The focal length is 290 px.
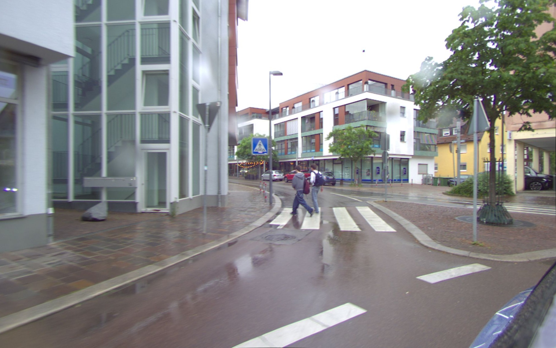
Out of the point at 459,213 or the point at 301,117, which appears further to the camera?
the point at 301,117

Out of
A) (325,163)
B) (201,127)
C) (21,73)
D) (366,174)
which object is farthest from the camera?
(325,163)

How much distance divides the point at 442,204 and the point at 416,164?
89.5ft

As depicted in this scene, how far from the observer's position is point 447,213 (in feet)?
30.9

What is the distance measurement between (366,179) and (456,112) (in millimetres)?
26303

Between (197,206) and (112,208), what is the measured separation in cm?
309

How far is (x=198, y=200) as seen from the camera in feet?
38.5

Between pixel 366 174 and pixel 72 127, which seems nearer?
pixel 72 127

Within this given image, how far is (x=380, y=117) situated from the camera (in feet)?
108

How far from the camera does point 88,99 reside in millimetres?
12534

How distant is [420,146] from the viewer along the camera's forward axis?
1442 inches

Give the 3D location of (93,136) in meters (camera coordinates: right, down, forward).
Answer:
(-7.93, -1.43, 12.59)

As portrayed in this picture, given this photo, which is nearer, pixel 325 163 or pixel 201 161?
pixel 201 161

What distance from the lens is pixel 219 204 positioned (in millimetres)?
12077

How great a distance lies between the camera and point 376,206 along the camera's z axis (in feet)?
38.7

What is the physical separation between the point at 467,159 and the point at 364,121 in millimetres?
22669

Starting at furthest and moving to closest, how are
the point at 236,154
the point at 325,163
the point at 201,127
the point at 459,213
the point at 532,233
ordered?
the point at 236,154 > the point at 325,163 > the point at 201,127 > the point at 459,213 > the point at 532,233

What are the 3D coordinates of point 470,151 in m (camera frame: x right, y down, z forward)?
(29.33, -2.70, 43.07)

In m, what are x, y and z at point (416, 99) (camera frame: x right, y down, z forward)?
(5.07, -2.42, 10.23)

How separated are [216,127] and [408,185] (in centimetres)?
2490

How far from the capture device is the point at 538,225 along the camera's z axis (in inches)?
300

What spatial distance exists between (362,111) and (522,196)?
19.6 m

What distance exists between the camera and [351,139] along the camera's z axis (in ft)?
97.6
